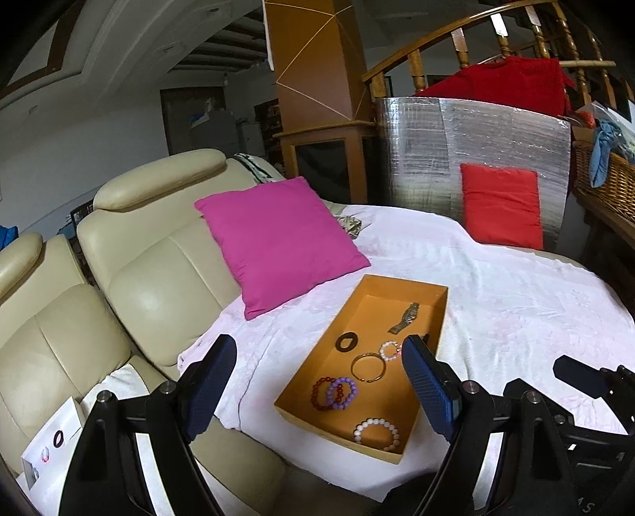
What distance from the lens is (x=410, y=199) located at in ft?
3.770

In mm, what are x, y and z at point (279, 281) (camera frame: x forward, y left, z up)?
(585, 89, -20)

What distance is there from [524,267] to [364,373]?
62.6cm

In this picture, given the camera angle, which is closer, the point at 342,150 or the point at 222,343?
the point at 222,343

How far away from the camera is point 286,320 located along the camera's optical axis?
0.547m

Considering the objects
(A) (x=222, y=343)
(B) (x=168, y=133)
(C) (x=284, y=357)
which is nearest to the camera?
(A) (x=222, y=343)

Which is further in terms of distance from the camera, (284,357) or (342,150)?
(342,150)

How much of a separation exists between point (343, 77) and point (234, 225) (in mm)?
801

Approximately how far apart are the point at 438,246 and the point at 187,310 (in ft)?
2.431

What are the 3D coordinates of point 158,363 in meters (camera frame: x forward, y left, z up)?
(0.492, 0.400, -0.229)

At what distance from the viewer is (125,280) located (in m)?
0.474

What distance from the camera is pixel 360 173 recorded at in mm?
1010

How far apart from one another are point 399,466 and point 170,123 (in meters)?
4.644

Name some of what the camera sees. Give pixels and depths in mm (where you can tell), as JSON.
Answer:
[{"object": "orange tray", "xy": [437, 318]}, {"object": "small pink bead bracelet", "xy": [390, 350]}, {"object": "red cushion", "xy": [502, 205], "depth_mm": 778}, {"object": "wicker basket", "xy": [616, 188]}, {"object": "cream leather sofa", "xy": [131, 278], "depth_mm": 481}, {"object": "white bead bracelet", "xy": [377, 435]}]

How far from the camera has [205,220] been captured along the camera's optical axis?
25.66 inches

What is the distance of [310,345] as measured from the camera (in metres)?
0.473

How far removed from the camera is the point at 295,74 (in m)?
0.853

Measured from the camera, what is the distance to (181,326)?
51.4 cm
